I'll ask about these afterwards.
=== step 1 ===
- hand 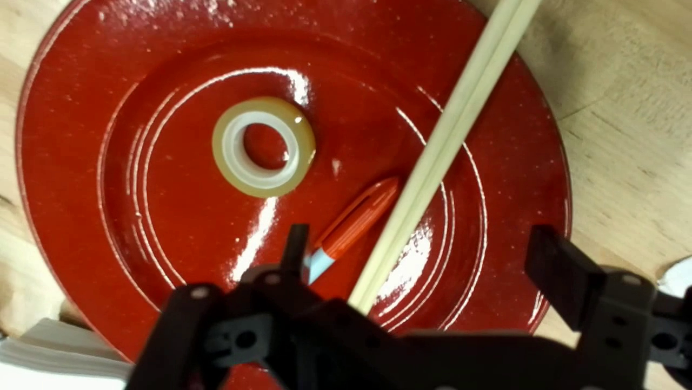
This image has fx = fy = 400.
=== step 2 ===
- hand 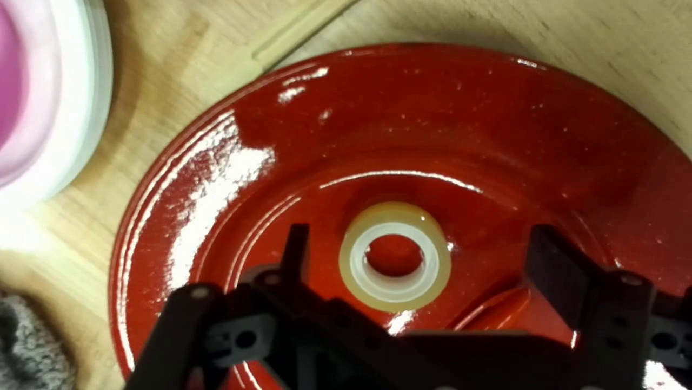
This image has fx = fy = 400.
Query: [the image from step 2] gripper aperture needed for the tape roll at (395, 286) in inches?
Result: 1.8 inches
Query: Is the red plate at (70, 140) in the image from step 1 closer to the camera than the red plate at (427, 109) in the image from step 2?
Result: No
